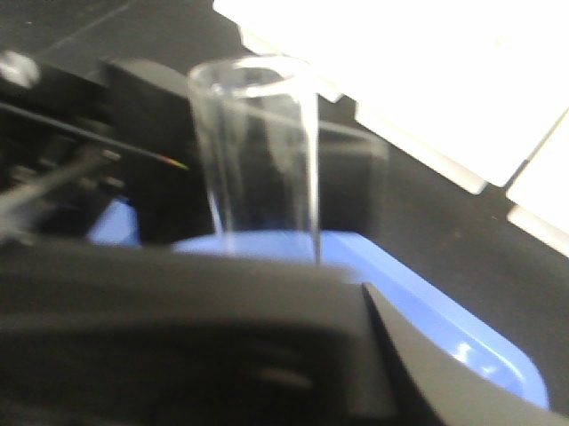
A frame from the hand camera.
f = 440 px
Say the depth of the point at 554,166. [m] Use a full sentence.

Looking through the camera, the point at 554,166 is about 0.318 meters away.

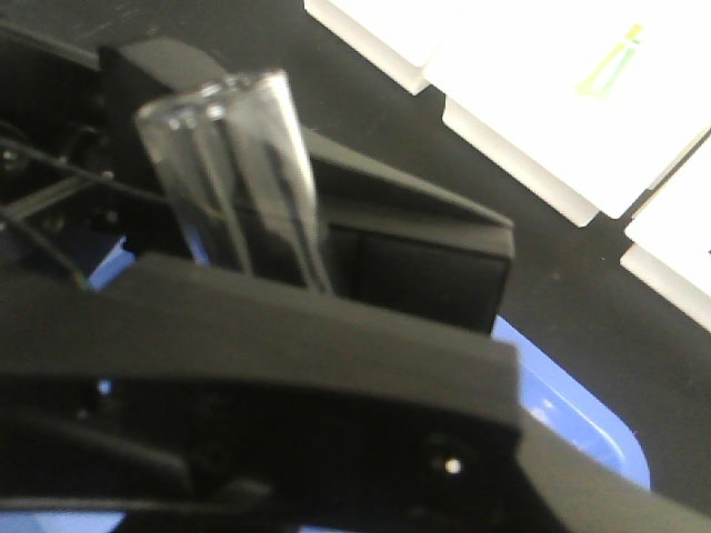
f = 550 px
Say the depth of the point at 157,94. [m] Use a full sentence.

Looking through the camera, the point at 157,94 is about 0.104 meters away.

